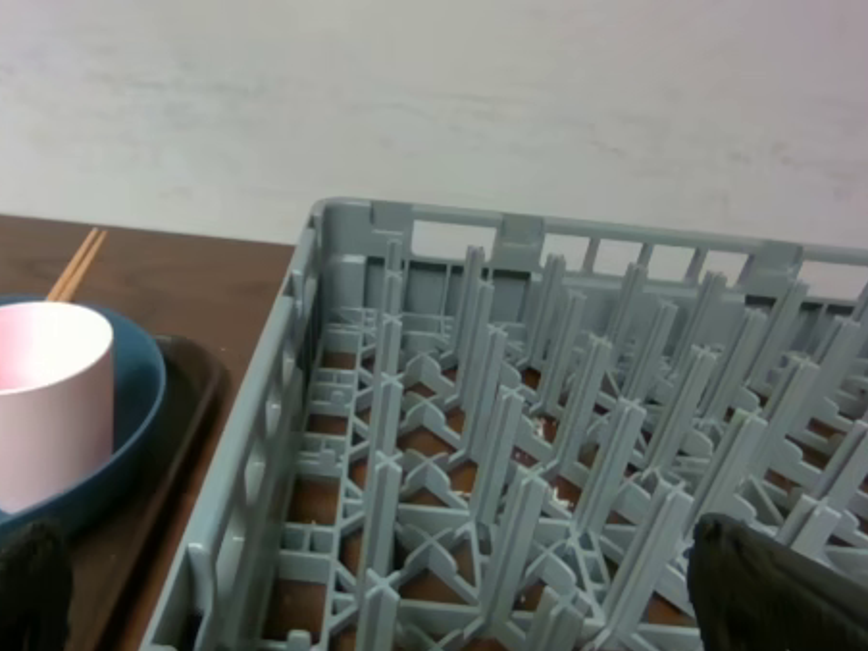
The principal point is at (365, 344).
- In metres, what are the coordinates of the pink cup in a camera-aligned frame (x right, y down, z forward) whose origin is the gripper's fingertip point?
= (-0.171, -0.023, 0.211)
